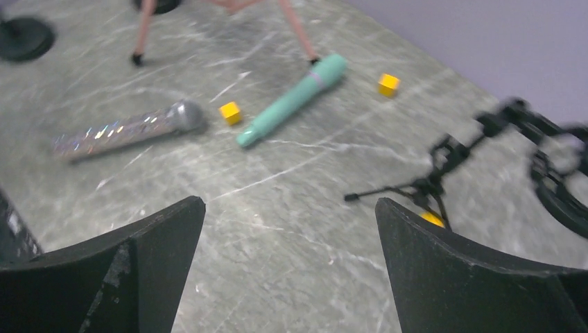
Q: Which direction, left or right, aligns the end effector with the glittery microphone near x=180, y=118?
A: The glittery microphone near x=180, y=118? left.
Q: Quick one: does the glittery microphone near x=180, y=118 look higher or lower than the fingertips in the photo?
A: The glittery microphone near x=180, y=118 is higher in the photo.
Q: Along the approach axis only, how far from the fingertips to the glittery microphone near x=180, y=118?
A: Approx. 27.9 centimetres.
